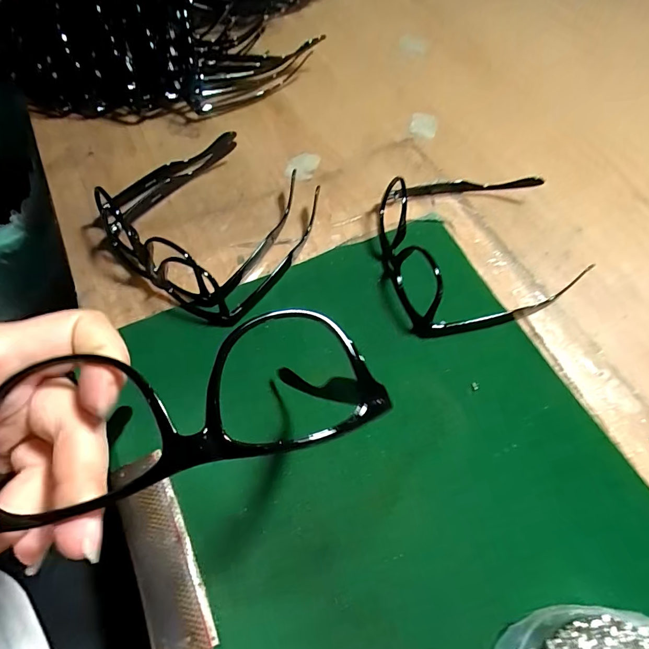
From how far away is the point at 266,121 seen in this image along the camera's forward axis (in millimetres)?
444

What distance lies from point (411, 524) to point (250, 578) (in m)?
0.106

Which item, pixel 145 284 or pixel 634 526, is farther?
pixel 145 284

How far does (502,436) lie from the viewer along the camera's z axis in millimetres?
292

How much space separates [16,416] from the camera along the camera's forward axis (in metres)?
0.145

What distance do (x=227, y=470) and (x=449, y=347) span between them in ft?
0.619

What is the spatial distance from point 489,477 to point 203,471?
7.70 inches

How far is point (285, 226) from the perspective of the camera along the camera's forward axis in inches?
14.57

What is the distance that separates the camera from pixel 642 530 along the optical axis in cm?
26.1

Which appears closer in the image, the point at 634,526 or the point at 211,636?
the point at 211,636

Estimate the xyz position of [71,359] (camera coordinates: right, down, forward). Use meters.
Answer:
(-0.087, 0.012, 0.141)

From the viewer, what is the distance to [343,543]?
25.9cm

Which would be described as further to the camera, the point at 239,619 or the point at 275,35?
the point at 275,35

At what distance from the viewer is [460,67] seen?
508 millimetres

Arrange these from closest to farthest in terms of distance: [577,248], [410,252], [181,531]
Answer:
1. [181,531]
2. [410,252]
3. [577,248]

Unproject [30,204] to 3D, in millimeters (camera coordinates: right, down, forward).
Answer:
(-385, -157, 534)

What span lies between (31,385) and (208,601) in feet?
0.571

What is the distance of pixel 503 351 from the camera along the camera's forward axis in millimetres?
323

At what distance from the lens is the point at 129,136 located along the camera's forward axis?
0.413 metres

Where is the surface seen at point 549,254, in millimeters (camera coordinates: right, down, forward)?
(206, -64, 373)

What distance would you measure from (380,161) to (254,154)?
0.128m

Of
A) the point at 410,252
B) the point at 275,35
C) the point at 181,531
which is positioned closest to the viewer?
the point at 181,531

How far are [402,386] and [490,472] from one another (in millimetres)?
83
